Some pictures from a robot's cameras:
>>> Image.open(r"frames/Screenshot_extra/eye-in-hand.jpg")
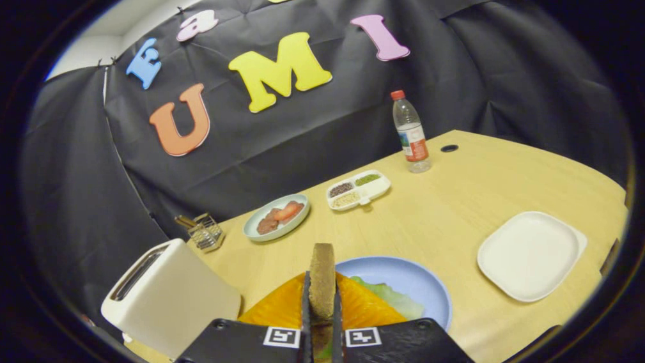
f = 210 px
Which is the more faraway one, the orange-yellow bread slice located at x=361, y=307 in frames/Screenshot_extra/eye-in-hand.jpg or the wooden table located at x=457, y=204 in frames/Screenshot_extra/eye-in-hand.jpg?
The wooden table.

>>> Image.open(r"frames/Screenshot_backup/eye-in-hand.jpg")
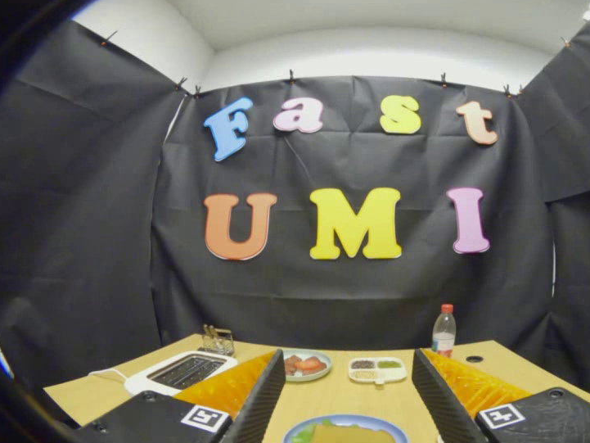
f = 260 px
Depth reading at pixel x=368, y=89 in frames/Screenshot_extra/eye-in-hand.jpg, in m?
Roughly 0.728 metres.

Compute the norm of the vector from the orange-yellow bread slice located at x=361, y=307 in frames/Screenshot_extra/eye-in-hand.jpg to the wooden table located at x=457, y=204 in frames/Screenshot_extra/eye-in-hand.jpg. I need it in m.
Roughly 0.320 metres.

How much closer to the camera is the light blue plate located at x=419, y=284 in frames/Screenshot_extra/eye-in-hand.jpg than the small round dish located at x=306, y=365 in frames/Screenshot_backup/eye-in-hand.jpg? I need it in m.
0.459 metres.

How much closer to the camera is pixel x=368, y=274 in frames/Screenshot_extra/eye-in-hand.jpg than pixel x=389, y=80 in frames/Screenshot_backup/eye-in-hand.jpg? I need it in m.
0.838 metres.

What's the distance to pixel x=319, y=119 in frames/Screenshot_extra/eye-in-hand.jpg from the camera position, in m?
Roughly 0.766 metres.

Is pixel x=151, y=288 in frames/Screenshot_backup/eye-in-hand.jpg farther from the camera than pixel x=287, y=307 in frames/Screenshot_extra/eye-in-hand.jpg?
Yes.

